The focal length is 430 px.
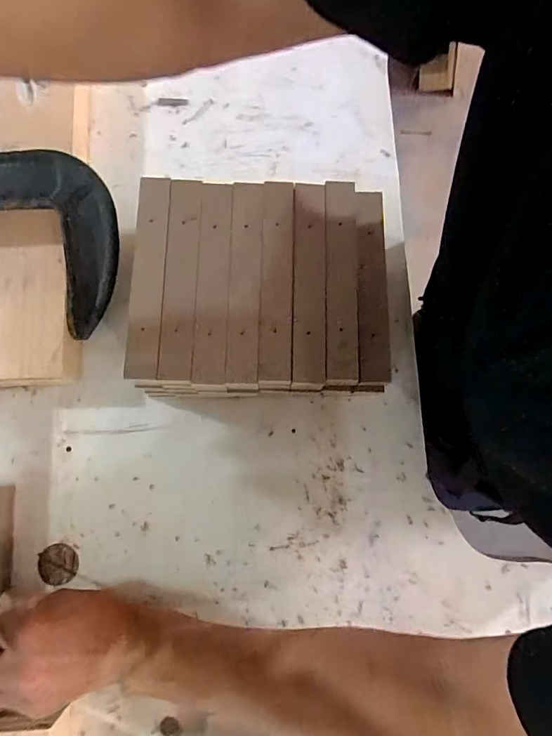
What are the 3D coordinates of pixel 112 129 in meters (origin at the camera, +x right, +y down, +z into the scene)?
(-0.174, -0.254, 0.463)

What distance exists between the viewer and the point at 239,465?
40.7 centimetres

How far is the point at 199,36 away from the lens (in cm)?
26.5

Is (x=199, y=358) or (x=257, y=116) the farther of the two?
(x=257, y=116)

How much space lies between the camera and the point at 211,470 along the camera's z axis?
1.328 ft

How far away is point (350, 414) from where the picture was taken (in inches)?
16.51

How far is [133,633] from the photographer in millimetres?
325

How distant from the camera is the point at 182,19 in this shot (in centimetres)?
25.4

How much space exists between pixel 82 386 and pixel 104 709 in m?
0.280

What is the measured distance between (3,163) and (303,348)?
301 mm

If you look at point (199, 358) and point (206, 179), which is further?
point (206, 179)

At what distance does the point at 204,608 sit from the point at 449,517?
238mm

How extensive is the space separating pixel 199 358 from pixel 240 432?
0.330 feet

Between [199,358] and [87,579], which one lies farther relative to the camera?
[87,579]

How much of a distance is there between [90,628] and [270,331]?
25.8 centimetres

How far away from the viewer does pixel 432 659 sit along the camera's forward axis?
29.1 centimetres

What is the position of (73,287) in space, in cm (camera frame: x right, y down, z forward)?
(-18.2, -7.2, 39.0)

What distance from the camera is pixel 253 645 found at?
32.1 cm

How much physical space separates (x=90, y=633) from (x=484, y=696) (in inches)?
10.54

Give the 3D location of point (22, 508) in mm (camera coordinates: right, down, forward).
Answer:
(-229, 127, 393)

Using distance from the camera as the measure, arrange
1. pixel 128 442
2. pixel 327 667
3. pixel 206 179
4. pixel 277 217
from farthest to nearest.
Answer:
pixel 206 179, pixel 128 442, pixel 277 217, pixel 327 667

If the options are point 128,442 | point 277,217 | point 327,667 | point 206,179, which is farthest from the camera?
point 206,179

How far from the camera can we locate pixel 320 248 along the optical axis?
0.365 m
